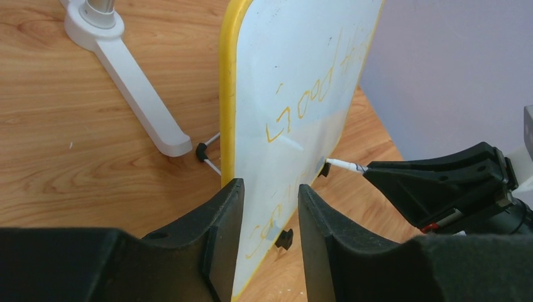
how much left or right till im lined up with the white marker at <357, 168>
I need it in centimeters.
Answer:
10.1 to the right
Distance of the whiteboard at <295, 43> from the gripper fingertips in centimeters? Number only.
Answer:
8.4
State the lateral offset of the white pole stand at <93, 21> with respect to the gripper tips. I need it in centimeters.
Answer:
20.1 to the left
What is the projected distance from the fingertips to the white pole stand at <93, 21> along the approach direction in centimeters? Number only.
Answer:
21.7
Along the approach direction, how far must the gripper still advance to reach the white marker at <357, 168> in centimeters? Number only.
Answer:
11.4
